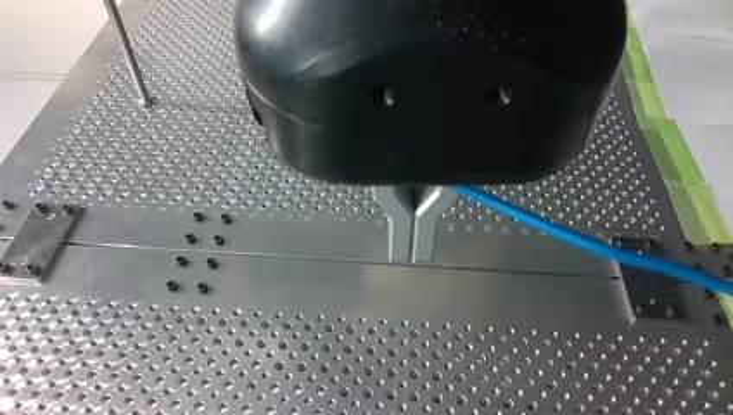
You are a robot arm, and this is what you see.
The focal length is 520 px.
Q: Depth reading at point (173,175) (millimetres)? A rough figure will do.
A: 618 mm.
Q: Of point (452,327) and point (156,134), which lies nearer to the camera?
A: Point (452,327).
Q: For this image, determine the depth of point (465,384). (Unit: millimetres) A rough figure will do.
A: 459 mm.
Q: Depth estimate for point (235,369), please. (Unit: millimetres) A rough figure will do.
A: 464 mm.
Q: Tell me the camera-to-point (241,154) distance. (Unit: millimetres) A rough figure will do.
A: 644 mm.
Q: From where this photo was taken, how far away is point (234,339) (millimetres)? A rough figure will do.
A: 482 mm.
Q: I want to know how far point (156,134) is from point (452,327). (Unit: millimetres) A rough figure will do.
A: 441 mm.
